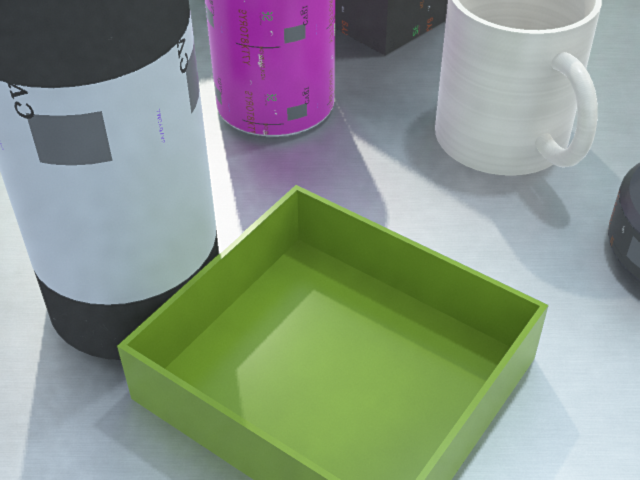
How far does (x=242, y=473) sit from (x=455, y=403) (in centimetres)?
9.9

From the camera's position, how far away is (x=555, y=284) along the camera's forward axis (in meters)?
0.46

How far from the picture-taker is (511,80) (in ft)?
1.56

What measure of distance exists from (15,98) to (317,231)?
18.3 cm

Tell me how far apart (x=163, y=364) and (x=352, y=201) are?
0.488 ft

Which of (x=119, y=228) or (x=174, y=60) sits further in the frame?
(x=119, y=228)

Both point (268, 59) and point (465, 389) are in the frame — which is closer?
point (465, 389)

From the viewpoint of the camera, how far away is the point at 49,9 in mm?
296

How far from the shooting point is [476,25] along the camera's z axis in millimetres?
464

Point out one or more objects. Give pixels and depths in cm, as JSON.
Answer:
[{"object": "mug", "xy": [517, 84], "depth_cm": 47.5}]

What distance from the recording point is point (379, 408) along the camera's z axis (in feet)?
1.32

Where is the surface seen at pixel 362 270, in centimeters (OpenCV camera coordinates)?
(2.2, 1.6, 46.1)

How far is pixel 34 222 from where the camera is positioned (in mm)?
373

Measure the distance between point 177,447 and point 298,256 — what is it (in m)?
0.12

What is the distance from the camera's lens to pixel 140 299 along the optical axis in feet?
1.31

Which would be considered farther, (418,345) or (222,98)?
(222,98)

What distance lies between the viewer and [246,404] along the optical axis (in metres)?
0.41

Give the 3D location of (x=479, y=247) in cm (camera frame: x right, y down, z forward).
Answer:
(8.4, 0.4, 47.8)
